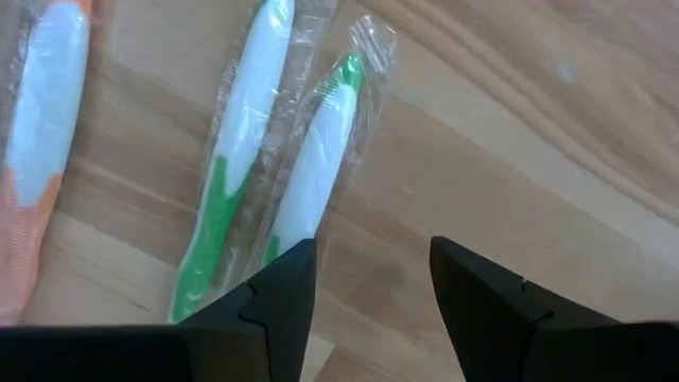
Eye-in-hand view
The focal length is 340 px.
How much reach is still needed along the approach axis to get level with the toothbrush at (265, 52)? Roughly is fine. ~1 centimetre.
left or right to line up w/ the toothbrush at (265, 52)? Left.
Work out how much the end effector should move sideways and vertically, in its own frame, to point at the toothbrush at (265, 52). You'd move 3.3 cm to the left and 5.9 cm up.
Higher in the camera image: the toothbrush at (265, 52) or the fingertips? In the camera image, the toothbrush at (265, 52) appears higher than the fingertips.
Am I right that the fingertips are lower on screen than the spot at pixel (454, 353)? No.
